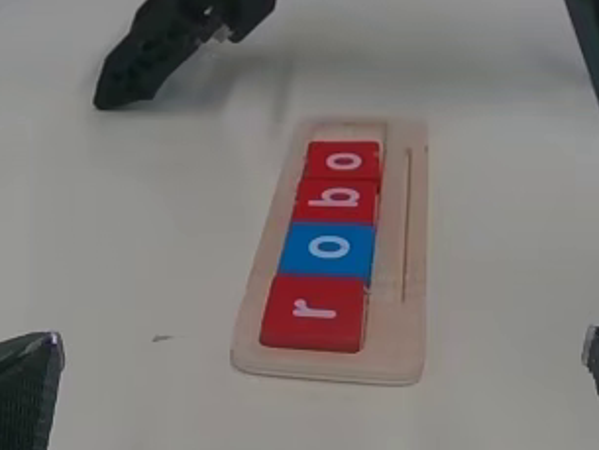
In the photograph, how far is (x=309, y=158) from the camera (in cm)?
34.9

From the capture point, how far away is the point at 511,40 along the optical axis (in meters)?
0.465

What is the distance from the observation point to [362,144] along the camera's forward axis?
35.7 cm

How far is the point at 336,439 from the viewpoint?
0.723 ft

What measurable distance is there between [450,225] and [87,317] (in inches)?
5.68

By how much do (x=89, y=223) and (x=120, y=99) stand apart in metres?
0.108

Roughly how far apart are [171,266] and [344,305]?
0.074 m

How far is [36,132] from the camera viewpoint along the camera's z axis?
39.2 centimetres

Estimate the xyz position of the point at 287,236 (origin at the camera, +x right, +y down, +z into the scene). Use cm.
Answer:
(-0.5, 0.5, 29.6)

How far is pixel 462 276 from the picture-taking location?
28.3 centimetres

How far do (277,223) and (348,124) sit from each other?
3.56 inches

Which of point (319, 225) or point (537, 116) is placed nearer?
point (319, 225)

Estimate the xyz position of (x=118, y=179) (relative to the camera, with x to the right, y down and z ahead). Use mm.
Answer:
(-82, -20, 350)

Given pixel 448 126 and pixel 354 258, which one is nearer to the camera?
pixel 354 258

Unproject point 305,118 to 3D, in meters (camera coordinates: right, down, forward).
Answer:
(0.002, -0.052, 0.390)

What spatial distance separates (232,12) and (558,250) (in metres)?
0.201

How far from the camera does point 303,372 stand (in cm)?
24.1

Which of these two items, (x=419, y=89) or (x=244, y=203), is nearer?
(x=244, y=203)

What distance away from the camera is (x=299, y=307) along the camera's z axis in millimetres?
260

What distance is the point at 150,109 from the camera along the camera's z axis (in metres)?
0.410

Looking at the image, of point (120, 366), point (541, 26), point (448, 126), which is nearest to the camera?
point (120, 366)

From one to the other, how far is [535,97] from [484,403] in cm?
21.5

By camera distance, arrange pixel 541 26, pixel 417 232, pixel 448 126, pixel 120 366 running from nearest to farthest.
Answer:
1. pixel 120 366
2. pixel 417 232
3. pixel 448 126
4. pixel 541 26
